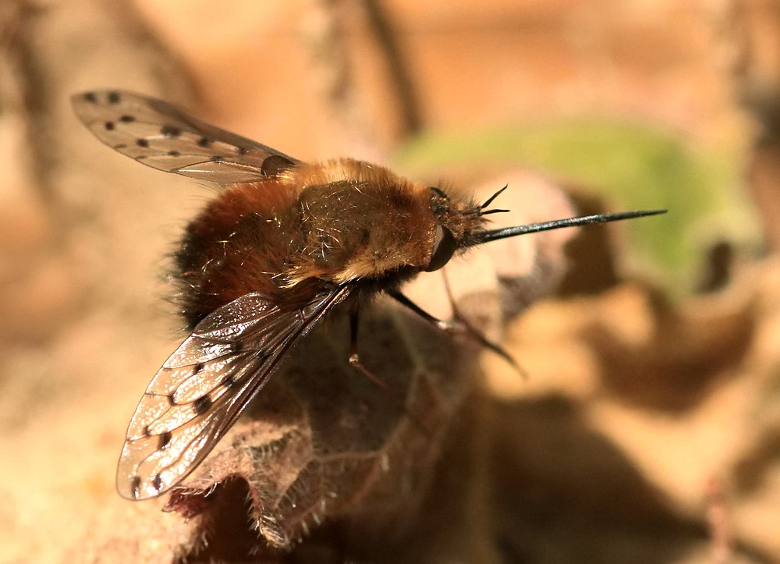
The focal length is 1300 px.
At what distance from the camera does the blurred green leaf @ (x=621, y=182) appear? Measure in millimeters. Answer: About 64 millimeters.
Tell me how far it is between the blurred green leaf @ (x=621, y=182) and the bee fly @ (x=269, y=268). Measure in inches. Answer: About 1.0 inches.
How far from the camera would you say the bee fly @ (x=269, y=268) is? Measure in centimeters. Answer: About 4.4 centimeters.
